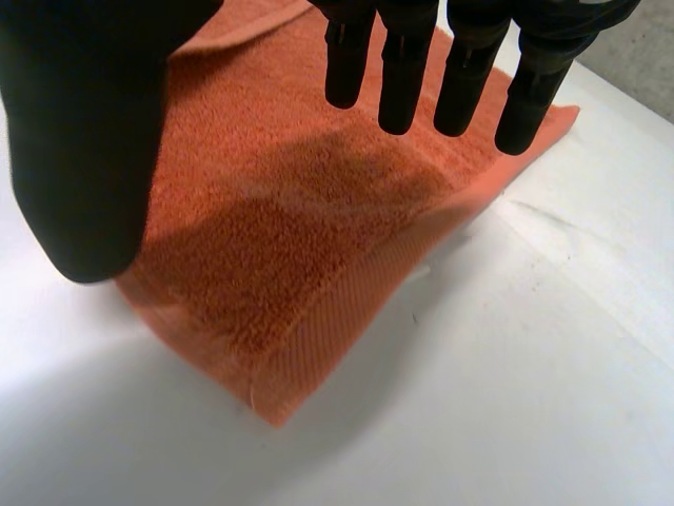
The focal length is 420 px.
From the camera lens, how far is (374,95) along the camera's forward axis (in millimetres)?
236

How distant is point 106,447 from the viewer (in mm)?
96

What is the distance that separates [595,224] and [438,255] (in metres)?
0.139

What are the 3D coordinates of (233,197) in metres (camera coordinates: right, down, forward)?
(-0.037, -0.019, 0.152)

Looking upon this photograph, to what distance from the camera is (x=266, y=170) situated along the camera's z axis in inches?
6.57

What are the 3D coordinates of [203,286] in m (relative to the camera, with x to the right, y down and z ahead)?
(-0.039, 0.011, 0.127)

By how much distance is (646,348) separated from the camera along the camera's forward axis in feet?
0.610

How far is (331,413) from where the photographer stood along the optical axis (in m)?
0.117

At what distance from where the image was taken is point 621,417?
6.05 inches

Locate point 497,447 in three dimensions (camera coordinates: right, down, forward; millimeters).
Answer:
(51, 62, 129)

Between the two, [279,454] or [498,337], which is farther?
[498,337]

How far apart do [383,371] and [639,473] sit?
0.098 m

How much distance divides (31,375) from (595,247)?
0.259m

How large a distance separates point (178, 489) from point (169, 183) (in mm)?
97

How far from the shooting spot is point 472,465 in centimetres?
12.2

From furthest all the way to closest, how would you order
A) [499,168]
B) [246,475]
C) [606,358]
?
[499,168]
[606,358]
[246,475]

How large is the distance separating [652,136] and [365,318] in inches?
19.60

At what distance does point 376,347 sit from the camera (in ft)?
0.444

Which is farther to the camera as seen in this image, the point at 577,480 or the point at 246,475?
the point at 577,480

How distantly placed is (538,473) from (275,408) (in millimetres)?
86

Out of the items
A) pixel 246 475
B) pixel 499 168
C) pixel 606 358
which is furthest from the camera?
pixel 499 168

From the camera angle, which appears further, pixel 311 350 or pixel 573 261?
pixel 573 261

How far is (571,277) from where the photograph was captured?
0.201 m
